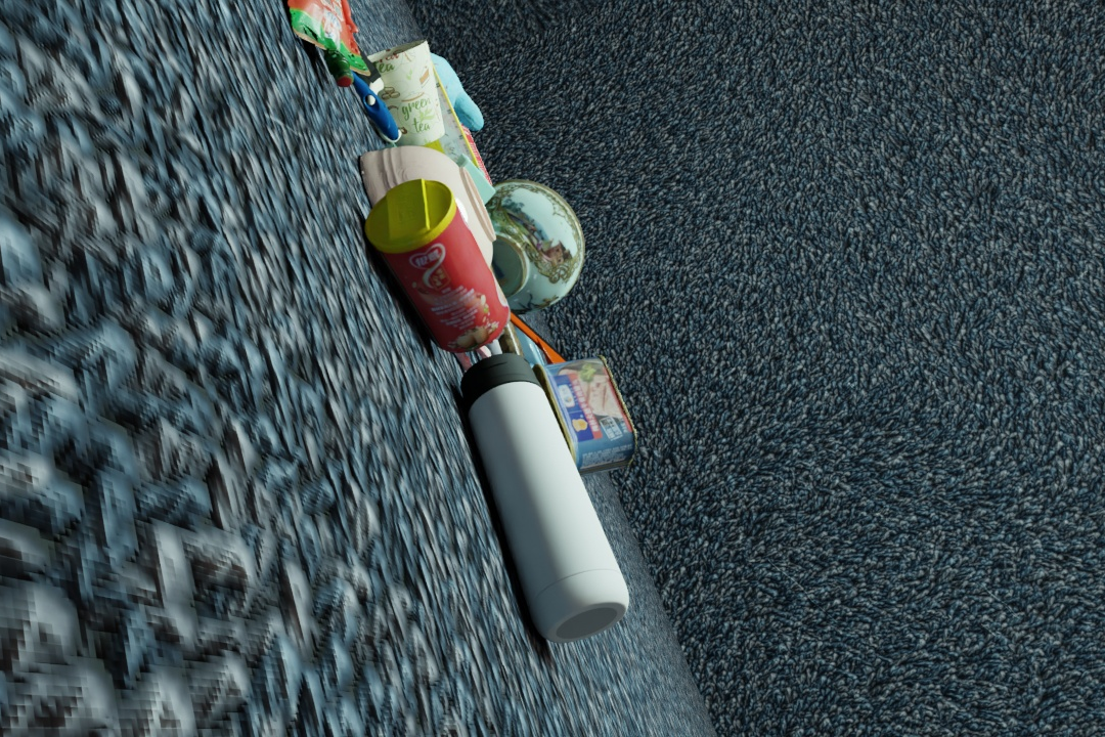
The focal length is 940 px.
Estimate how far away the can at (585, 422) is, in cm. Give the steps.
Edge pixels: (568, 361), (615, 468)
Physical size across the view ≈ 9.5 cm
Size in pixels = √((615 - 568)² + (468 - 361)²) = 117 px
Distance = focal length · physical size / size in pixels = 940 · 9.5 / 117 = 76.3 cm
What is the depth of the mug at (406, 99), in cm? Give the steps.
Edge pixels: (397, 45), (427, 144)
Physical size across the view ≈ 11.0 cm
Size in pixels = √((427 - 397)² + (144 - 45)²) = 103 px
Distance = focal length · physical size / size in pixels = 940 · 11.0 / 103 = 100.4 cm
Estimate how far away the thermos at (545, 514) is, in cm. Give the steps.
Edge pixels: (495, 354), (590, 635)
Physical size across the view ≈ 22.4 cm
Size in pixels = √((590 - 495)² + (635 - 354)²) = 297 px
Distance = focal length · physical size / size in pixels = 940 · 22.4 / 297 = 70.9 cm
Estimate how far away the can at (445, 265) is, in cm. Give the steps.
Edge pixels: (391, 188), (492, 340)
Physical size across the view ≈ 13.4 cm
Size in pixels = √((492 - 391)² + (340 - 188)²) = 182 px
Distance = focal length · physical size / size in pixels = 940 · 13.4 / 182 = 69.2 cm
